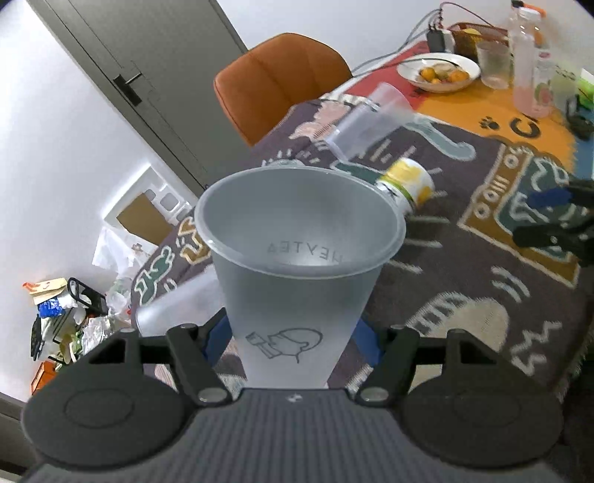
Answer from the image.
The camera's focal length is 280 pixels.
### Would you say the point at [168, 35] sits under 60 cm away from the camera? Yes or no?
no

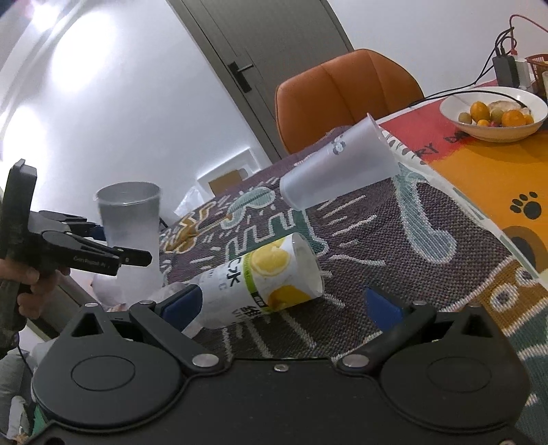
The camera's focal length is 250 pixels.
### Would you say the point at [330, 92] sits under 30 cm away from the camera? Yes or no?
no

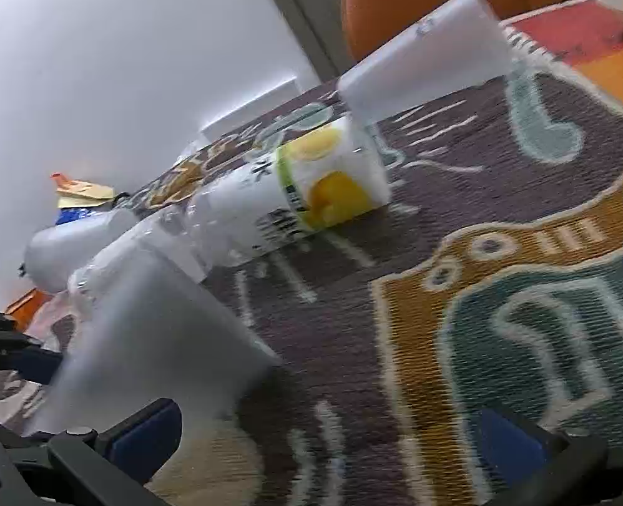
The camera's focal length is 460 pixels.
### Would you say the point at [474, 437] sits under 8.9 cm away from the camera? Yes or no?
no

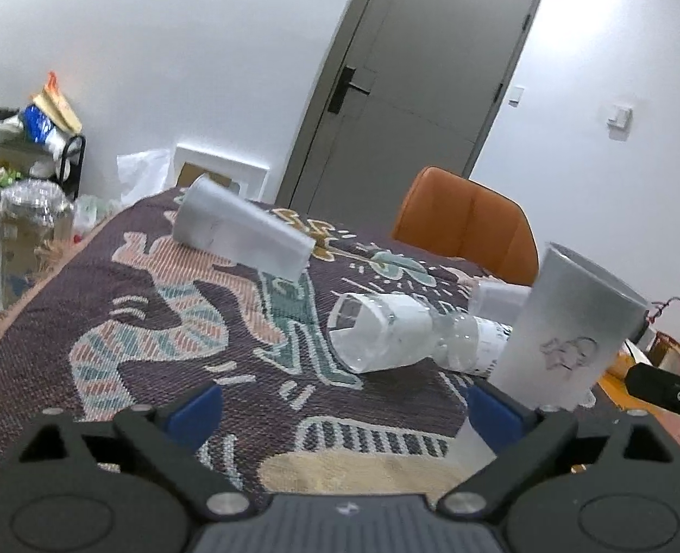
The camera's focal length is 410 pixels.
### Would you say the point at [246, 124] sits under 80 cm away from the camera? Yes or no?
no

